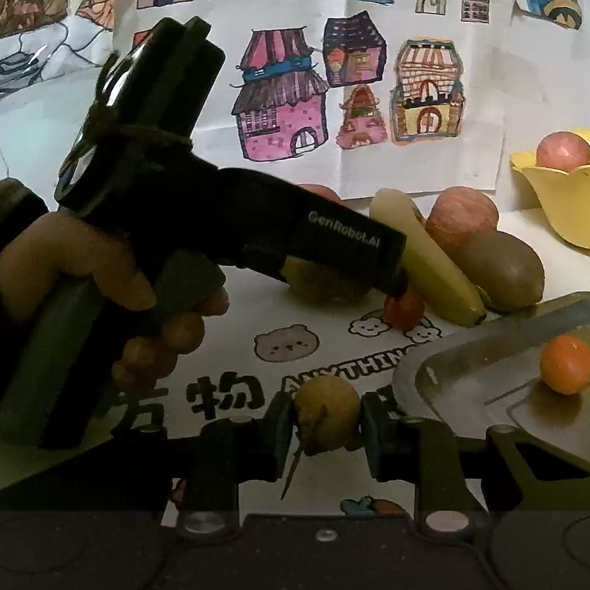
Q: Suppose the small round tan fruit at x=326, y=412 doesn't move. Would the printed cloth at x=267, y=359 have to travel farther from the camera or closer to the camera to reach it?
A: closer
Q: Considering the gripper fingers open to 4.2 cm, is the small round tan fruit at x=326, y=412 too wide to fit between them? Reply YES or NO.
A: NO.
